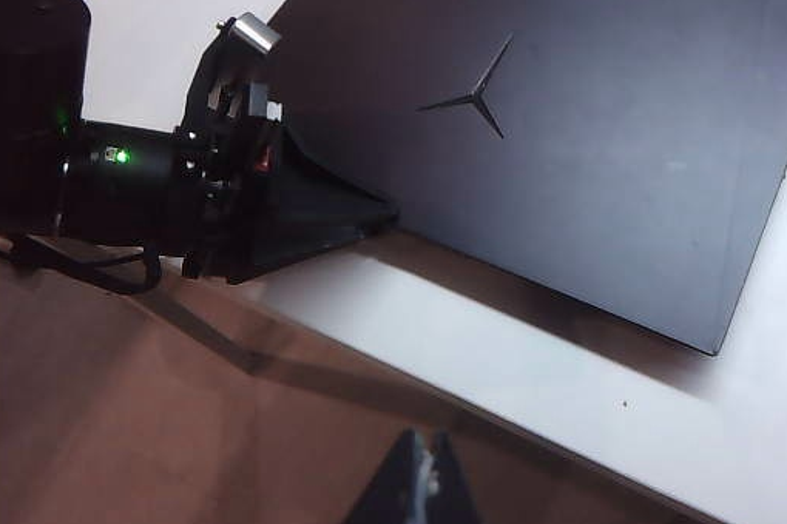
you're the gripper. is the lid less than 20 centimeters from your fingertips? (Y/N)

N

